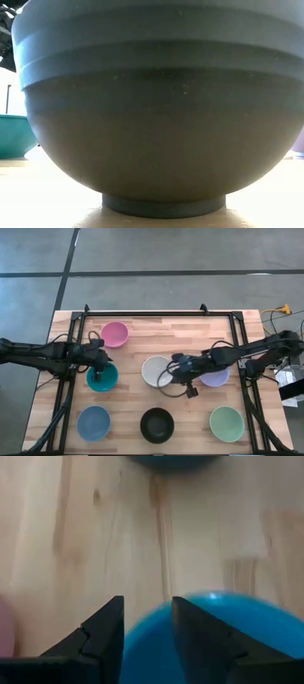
<question>How far away along the pointing direction is the teal bowl near [269, 627] from the gripper fingertips? In meters, please. Answer in JSON.</question>
<answer>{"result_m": 0.061}</answer>
<question>Exercise: find the lateral displacement from the fingertips to the teal bowl near [269, 627]. In meters, please. Answer in JSON. Positive means right.</question>
<answer>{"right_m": 0.097}</answer>
